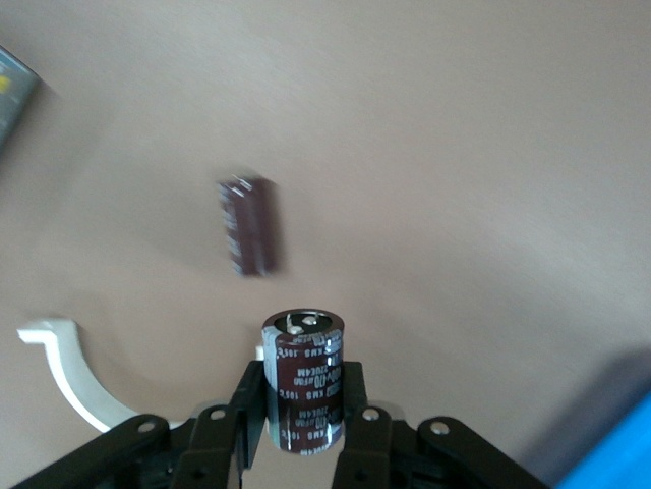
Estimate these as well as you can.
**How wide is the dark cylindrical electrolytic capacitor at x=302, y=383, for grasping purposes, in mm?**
~28 mm.

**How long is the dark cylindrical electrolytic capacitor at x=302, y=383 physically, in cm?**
~5.4 cm.

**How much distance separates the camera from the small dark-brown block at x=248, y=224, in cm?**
~24.8 cm.

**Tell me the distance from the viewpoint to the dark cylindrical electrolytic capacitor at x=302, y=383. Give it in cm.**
~13.9 cm.

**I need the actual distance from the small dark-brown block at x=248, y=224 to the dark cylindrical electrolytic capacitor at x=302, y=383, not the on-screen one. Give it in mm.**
~133 mm.

